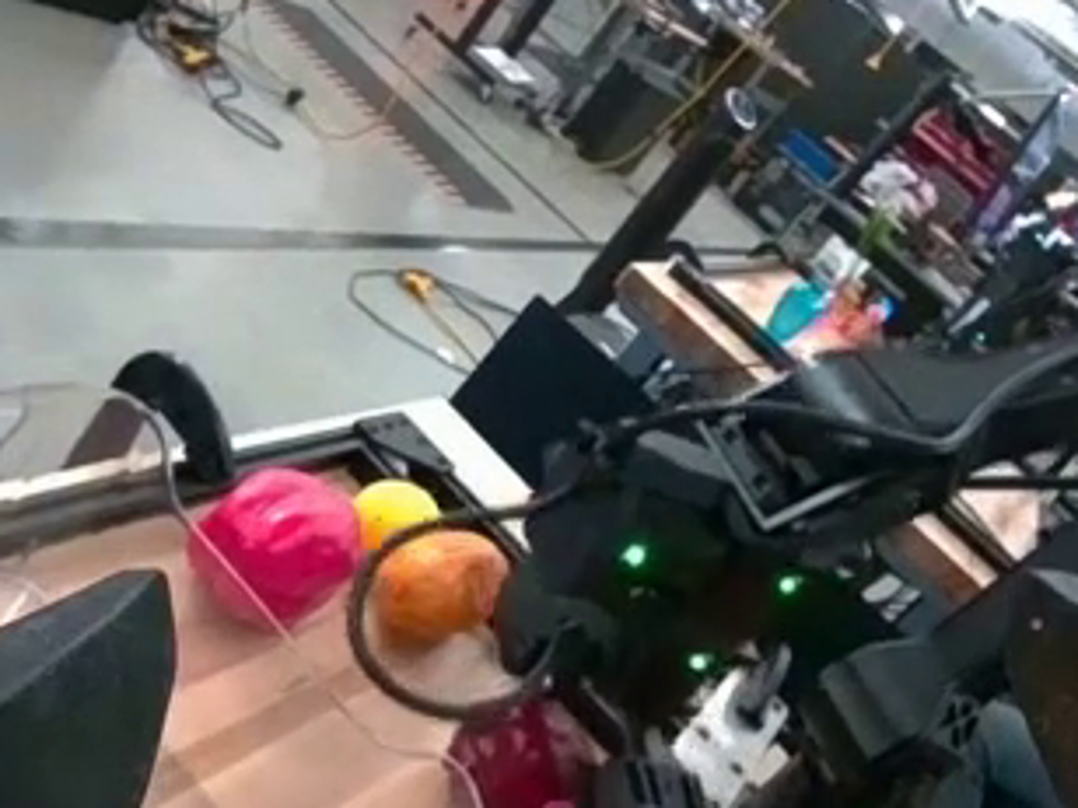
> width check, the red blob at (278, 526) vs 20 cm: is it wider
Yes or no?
no
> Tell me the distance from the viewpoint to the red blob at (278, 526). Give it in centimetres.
58 cm
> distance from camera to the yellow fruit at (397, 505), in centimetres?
69 cm
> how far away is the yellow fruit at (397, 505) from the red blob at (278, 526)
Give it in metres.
0.13 m
